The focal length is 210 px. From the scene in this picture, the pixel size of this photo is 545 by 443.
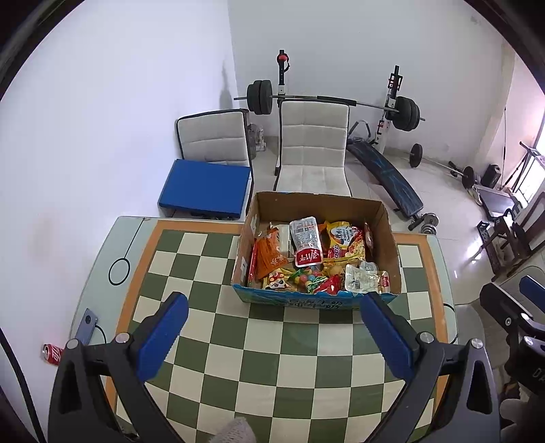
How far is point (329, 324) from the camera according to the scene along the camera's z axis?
1.327ft

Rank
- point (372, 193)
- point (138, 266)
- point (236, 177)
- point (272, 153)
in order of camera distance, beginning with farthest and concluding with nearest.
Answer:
point (272, 153) → point (372, 193) → point (236, 177) → point (138, 266)

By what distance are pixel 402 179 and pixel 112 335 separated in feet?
6.473

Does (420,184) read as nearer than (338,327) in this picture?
No

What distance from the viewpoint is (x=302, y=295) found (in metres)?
0.341

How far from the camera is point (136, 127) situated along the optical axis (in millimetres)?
608

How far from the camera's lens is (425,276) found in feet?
1.460

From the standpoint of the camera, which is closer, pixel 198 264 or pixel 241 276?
pixel 241 276

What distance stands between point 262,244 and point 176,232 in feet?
0.899

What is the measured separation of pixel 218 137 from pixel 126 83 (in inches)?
20.63

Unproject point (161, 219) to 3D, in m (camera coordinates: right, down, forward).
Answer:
(-0.352, -0.038, 0.595)

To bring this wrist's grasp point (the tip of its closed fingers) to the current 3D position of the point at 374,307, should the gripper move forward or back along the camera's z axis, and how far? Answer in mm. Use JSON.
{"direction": "back", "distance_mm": 40}

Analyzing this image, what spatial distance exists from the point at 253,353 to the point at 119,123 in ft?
2.703

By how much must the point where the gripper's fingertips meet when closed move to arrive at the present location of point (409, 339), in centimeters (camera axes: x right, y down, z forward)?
(5.5, 0.9, -6.7)

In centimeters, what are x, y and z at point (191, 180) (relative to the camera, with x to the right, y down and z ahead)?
(-38.3, -24.3, 91.8)

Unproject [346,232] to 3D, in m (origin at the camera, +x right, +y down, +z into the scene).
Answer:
(0.180, 0.001, 0.488)

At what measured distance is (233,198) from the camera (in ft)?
3.060

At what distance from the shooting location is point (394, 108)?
1.282 metres

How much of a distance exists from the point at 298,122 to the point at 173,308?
1080 mm

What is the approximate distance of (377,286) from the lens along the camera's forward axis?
38.3 centimetres

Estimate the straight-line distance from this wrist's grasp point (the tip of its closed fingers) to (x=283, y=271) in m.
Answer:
0.320

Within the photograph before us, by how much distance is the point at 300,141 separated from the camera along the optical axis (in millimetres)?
1051

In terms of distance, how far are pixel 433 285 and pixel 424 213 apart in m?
1.359

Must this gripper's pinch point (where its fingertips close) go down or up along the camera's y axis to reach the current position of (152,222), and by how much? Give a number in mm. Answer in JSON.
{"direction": "up", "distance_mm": 67}

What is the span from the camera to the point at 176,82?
74.7 centimetres

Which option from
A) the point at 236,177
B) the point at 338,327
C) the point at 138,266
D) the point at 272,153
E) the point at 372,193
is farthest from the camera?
the point at 272,153

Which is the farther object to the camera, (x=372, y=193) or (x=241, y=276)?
(x=372, y=193)
